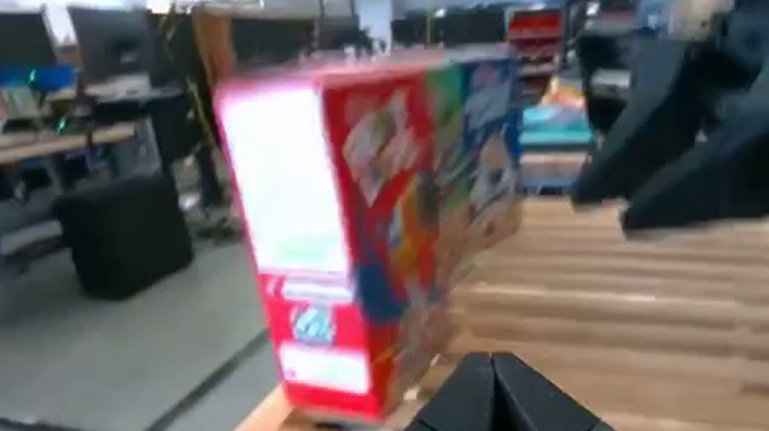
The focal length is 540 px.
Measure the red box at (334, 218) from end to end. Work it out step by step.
Physical span ≈ 12.2 cm
Edge pixels: (319, 66), (355, 414)
Apparent span = √((355 − 319)² + (414 − 66)²) = 350 px
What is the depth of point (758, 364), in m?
0.22
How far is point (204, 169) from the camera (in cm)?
390.7
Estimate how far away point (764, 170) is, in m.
0.19
